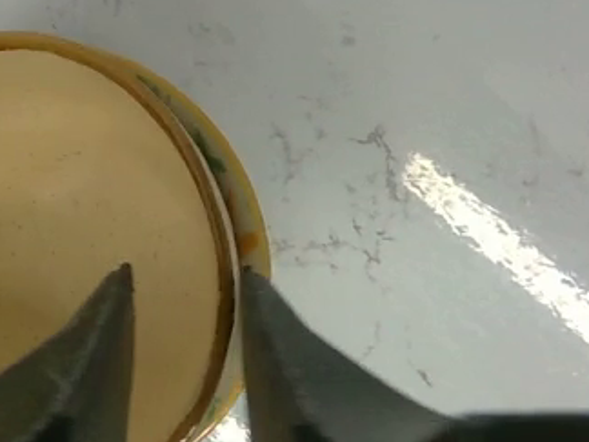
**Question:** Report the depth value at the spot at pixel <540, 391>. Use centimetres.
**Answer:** 23 centimetres

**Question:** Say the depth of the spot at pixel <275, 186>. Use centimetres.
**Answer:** 23 centimetres

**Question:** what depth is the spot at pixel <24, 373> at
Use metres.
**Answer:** 0.09 metres

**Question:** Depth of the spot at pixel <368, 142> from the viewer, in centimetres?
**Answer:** 22 centimetres

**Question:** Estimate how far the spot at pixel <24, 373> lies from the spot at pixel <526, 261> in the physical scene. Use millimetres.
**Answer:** 170 millimetres

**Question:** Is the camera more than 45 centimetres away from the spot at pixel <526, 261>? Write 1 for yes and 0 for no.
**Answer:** 0

